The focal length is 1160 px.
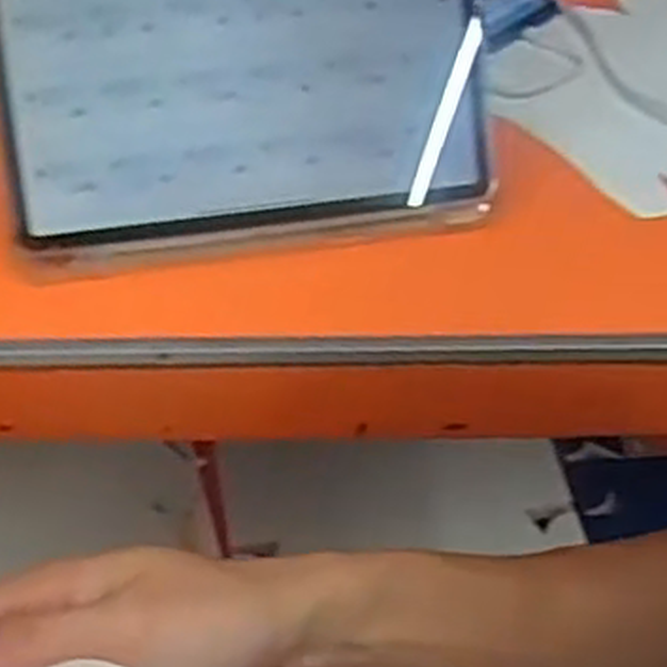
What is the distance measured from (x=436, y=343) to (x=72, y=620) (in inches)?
10.47

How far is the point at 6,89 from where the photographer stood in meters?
0.576

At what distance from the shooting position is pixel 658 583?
47.1 centimetres

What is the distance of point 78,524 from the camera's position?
116.5 centimetres

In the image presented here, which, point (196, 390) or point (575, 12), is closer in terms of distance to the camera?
point (196, 390)

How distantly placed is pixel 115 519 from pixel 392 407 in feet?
2.111

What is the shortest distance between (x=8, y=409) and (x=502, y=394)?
0.254 m

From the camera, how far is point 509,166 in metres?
0.671

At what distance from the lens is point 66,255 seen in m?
0.590

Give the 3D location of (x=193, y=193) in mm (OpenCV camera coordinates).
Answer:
(-73, -72, 601)

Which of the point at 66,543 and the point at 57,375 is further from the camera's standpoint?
the point at 66,543

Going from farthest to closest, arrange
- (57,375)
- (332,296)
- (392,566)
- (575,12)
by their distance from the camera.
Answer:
1. (575,12)
2. (332,296)
3. (57,375)
4. (392,566)

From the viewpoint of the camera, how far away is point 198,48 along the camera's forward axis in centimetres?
59.4

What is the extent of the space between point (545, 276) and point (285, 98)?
16.9cm

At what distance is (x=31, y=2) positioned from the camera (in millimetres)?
575

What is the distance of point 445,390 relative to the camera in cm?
59.7

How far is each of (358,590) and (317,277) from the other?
24.4cm

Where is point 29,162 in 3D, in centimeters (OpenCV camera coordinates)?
(-15.4, -8.6, 58.3)

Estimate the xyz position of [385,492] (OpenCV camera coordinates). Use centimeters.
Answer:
(4.2, 12.8, 93.1)

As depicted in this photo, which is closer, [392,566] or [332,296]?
[392,566]

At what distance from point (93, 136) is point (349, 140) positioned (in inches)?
5.22

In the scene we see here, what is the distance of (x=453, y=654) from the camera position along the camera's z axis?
17.01 inches

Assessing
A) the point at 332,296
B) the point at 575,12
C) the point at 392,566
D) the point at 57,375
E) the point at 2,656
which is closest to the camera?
the point at 2,656
